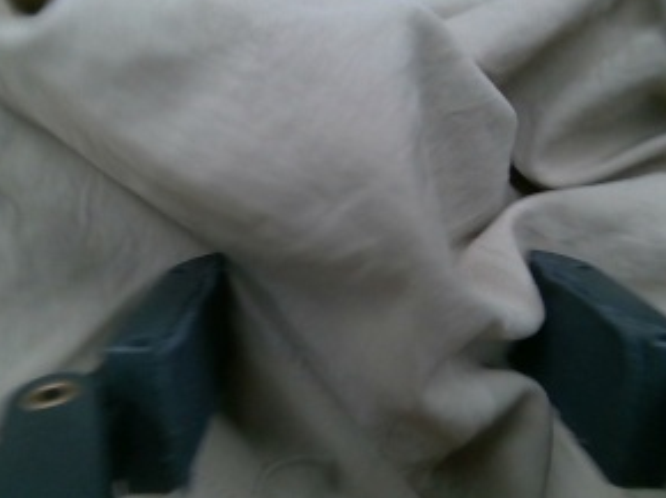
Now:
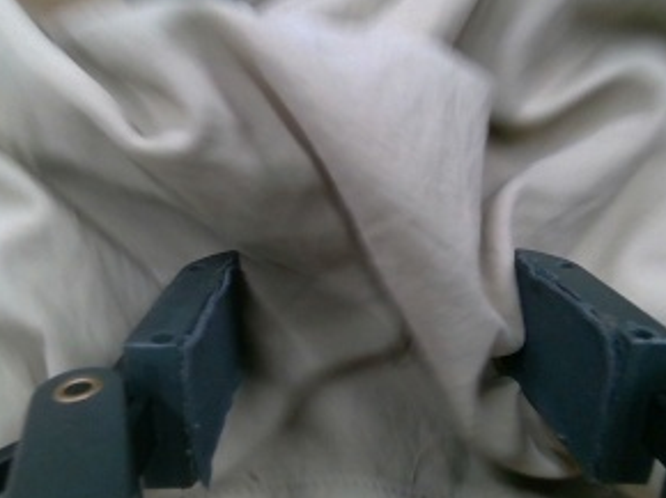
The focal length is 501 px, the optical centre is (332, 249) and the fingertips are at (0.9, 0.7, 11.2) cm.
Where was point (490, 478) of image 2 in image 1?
out of view
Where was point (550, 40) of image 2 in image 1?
[608, 114]
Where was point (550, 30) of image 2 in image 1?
[611, 105]
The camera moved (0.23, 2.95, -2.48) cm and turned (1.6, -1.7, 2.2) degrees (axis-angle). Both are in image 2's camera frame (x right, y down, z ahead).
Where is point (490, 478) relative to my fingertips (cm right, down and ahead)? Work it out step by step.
Match in image 1: out of view, so can't triangulate
Estimated depth ≈ 10.4 cm
Right of the camera = (x − centre x) × depth / focal length = (490 − 332) × 10.4 / 501 = 3.3 cm
Down from the camera = (y − centre y) × depth / focal length = (478 − 249) × 10.4 / 501 = 4.8 cm
Offset = (right, down, depth) − fingertips = (3.3, 4.8, 10.4) − (0.9, 0.7, 11.2) = (2.4, 4.1, -0.8) cm
Between the fingers? no
